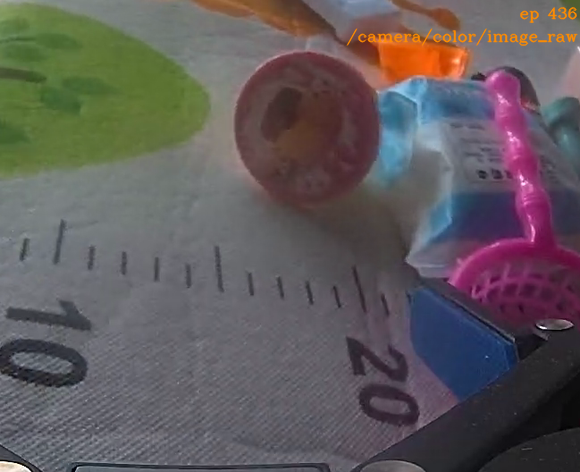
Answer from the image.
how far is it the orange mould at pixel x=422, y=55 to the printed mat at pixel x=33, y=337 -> 0.249 m
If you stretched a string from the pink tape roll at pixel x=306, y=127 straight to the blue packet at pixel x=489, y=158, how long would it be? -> 0.069 m
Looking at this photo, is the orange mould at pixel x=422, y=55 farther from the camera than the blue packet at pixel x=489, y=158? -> Yes
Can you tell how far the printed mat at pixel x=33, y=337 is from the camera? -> 0.169 m
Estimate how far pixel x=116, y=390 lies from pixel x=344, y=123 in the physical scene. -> 0.124 m
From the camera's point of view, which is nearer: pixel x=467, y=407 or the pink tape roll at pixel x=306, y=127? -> Pixel x=467, y=407
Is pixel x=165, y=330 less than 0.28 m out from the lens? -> Yes
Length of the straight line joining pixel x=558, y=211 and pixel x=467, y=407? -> 0.175 m
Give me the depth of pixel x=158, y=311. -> 0.192 m
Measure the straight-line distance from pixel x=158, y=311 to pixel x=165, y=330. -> 0.007 m
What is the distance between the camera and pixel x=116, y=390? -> 0.167 m
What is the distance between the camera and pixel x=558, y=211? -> 0.236 m
